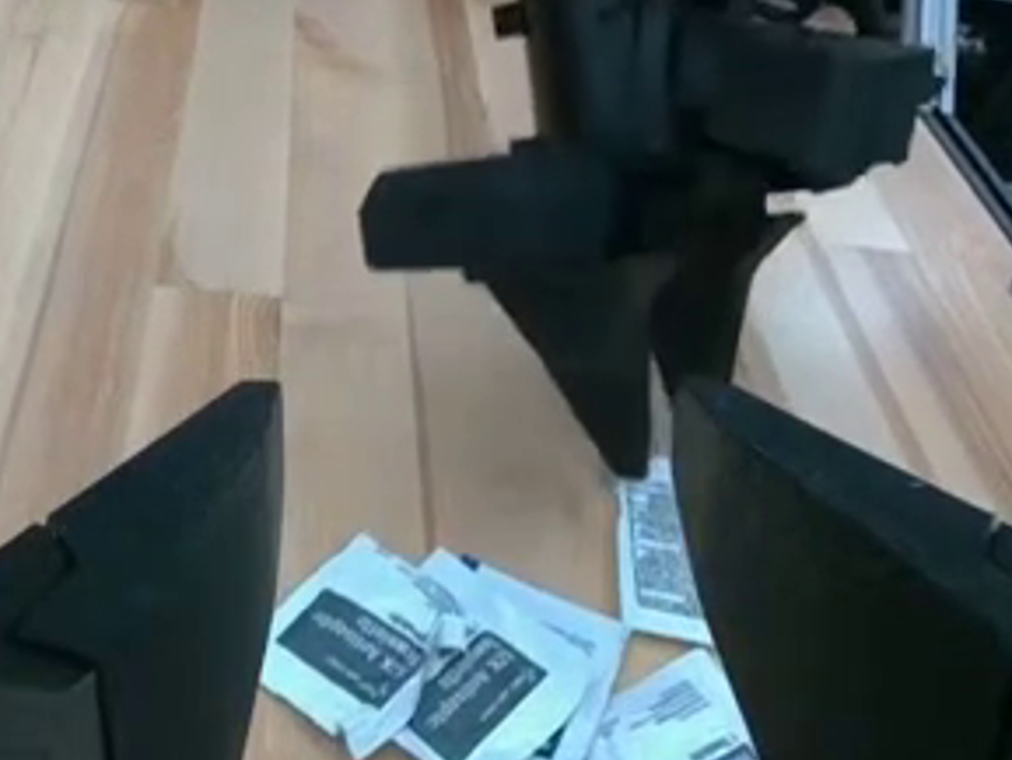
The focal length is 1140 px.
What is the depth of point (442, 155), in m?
0.48
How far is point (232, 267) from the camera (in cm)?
40.0
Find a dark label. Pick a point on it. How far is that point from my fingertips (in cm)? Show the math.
Where the fingertips would meet: at (486, 440), depth: about 11.0 cm
Dark label: at (362, 653), depth: about 29.1 cm
Forward = object depth - fingertip depth = 29.1 - 11.0 = 18.1 cm
Right of the fingertips: about -1.5 cm
Down from the fingertips: about 8.6 cm
Straight-line distance = sqrt(forward^2 + right^2 + down^2) = sqrt(18.1^2 + (-1.5)^2 + 8.6^2) = 20.1 cm
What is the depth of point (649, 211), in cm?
32.5
